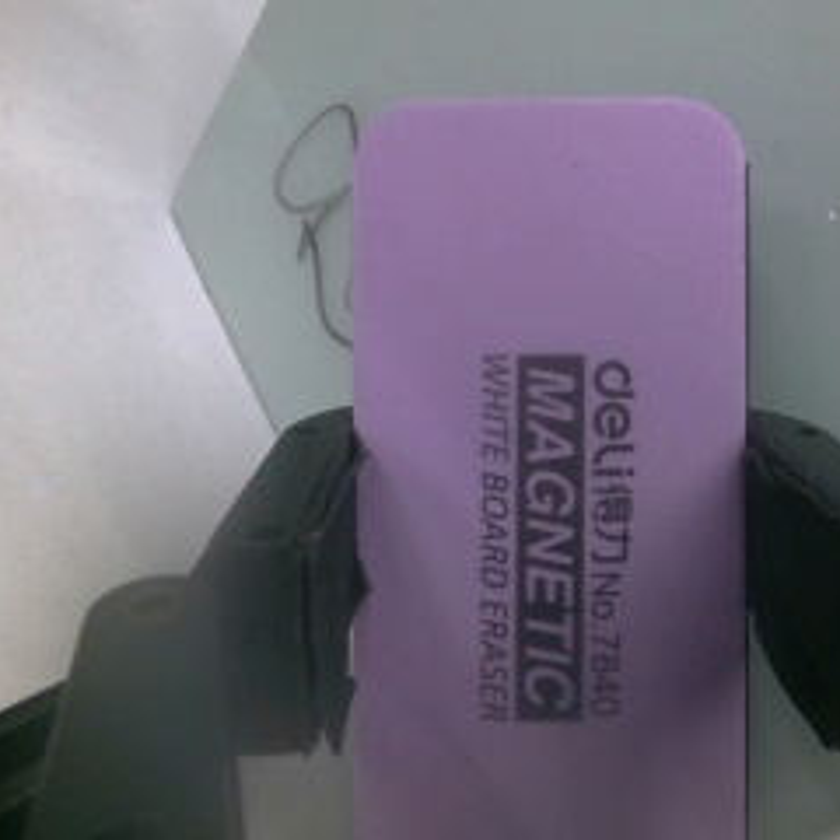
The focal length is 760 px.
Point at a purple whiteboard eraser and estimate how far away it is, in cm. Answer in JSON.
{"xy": [547, 722], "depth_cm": 8.0}
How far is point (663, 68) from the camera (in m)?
0.123
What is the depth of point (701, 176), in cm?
8.2
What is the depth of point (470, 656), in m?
0.081
